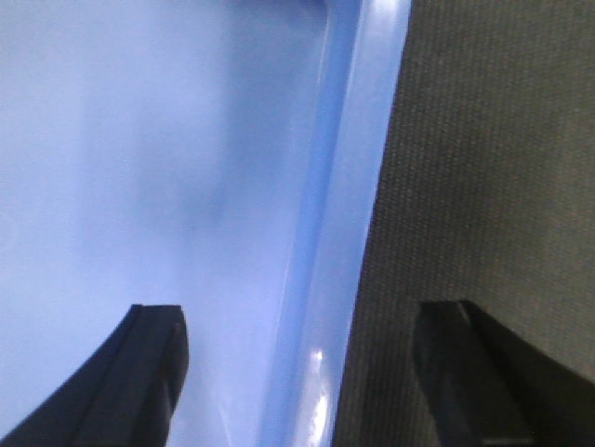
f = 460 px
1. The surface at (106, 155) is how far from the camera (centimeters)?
~19.0 cm
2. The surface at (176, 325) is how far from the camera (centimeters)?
~10.1 cm
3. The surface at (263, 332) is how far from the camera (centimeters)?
~20.2 cm
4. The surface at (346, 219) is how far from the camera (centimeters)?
~14.5 cm
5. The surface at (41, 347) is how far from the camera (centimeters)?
~19.8 cm
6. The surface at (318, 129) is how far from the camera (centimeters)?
~18.9 cm
